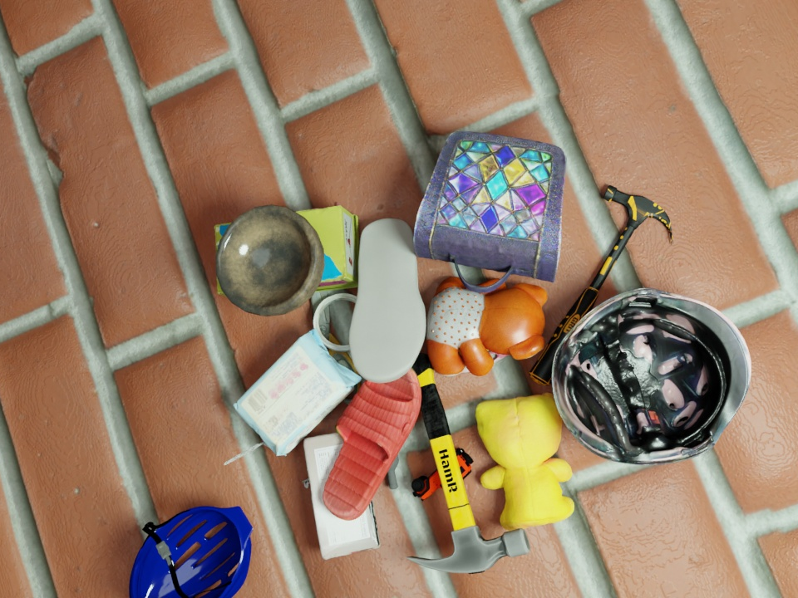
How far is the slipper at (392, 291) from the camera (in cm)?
115.9
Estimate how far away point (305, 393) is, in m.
1.135
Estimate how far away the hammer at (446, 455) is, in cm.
110.3
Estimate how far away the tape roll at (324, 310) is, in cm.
120.0
